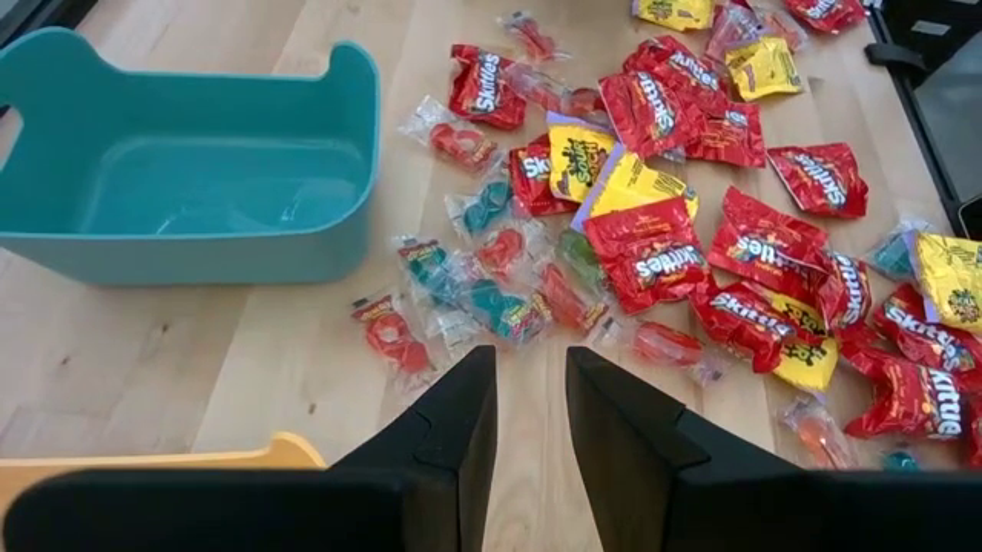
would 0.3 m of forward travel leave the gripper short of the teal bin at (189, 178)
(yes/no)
No
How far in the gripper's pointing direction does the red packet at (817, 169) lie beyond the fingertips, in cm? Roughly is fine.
31 cm ahead.
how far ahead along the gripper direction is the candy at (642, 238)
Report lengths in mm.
Still 231 mm.
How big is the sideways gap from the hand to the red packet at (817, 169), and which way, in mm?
Looks like 246 mm to the right.
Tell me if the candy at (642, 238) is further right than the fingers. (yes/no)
Yes
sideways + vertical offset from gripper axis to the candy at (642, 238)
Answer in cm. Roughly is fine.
Shift 9 cm to the right and 3 cm down.
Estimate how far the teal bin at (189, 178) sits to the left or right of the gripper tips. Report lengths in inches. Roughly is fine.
It comes to 9 in to the left.
